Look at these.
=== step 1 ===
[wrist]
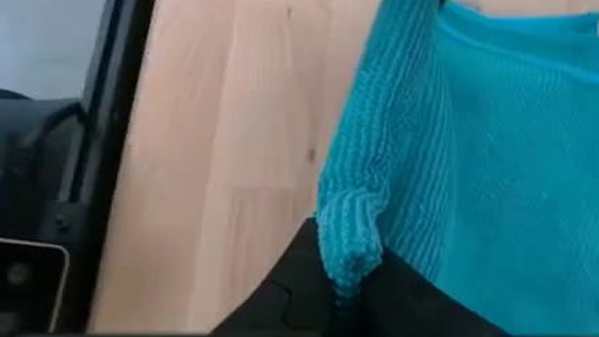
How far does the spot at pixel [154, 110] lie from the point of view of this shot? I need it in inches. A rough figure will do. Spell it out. Eight inches
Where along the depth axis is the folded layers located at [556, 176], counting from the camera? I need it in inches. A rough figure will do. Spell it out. Six inches
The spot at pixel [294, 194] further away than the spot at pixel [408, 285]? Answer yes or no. Yes
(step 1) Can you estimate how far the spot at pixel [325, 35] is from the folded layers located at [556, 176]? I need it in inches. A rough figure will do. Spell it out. Four inches
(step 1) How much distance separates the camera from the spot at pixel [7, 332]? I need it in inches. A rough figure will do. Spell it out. Six inches
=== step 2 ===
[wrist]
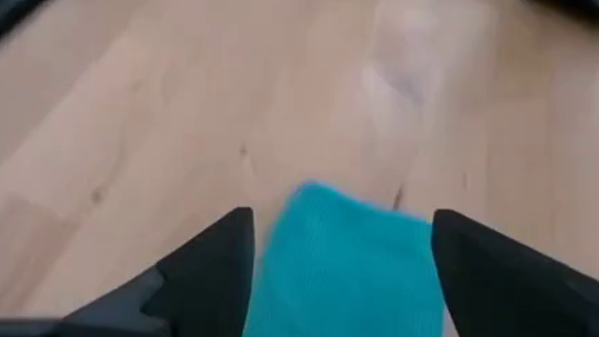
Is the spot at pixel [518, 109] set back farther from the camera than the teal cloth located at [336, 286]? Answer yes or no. Yes
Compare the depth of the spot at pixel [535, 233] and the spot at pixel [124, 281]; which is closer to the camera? The spot at pixel [124, 281]
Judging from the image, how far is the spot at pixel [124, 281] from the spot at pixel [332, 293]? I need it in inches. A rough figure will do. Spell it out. Four inches
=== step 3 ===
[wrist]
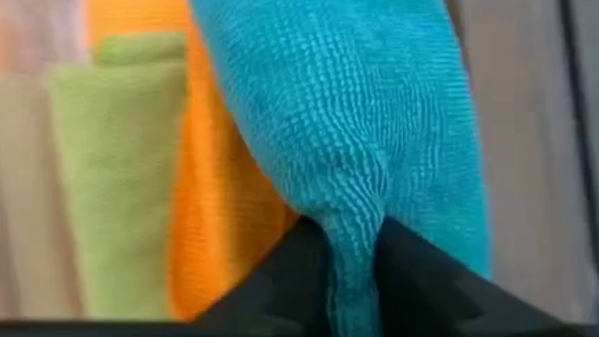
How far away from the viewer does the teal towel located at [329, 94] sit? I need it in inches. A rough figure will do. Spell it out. Four inches
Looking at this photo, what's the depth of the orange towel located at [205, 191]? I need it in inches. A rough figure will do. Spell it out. Four inches
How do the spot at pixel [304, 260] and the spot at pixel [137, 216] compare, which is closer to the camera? The spot at pixel [304, 260]
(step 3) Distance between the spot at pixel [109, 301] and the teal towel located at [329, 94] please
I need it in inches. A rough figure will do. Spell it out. Four inches
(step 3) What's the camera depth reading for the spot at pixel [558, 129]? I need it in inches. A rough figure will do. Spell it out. Eleven inches
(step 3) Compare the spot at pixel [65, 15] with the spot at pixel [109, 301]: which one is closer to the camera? The spot at pixel [109, 301]
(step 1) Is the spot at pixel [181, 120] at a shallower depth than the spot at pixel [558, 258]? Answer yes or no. No
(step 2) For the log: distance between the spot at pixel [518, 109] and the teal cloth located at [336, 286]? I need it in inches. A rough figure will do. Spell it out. Eight inches
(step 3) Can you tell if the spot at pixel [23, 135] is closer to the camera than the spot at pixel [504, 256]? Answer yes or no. Yes
